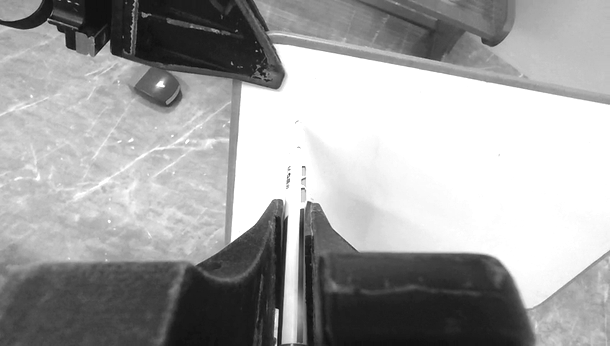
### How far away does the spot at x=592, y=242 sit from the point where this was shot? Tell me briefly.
Maybe 34.0 centimetres.

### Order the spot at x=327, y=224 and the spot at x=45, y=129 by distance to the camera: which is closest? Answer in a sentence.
It looks like the spot at x=327, y=224 is nearer.

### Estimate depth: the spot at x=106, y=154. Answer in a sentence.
Its depth is about 38.1 centimetres.

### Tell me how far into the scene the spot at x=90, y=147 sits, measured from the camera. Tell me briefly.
Looks like 37.9 centimetres.

